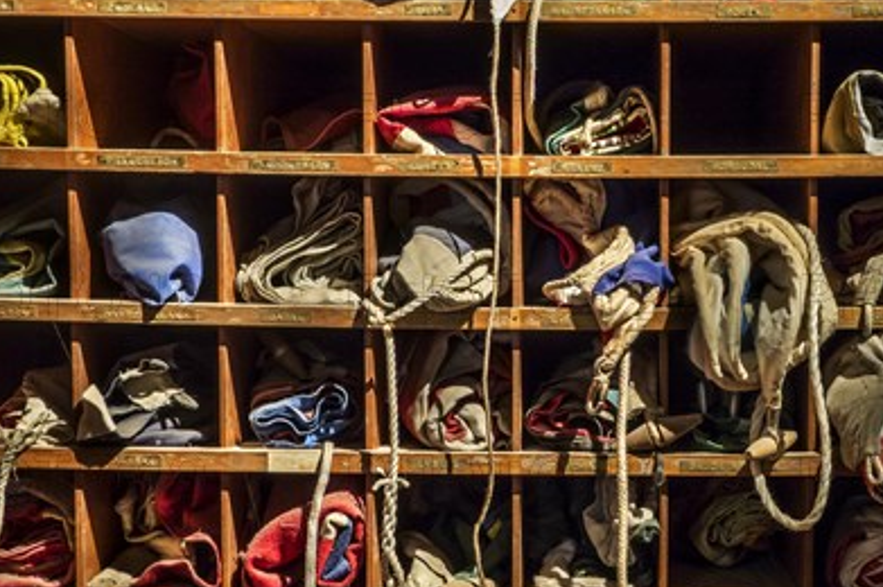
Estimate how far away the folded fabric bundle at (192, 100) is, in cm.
226.6
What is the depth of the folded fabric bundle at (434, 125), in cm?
210.7
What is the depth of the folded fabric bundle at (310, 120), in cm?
223.8
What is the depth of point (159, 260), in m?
2.07
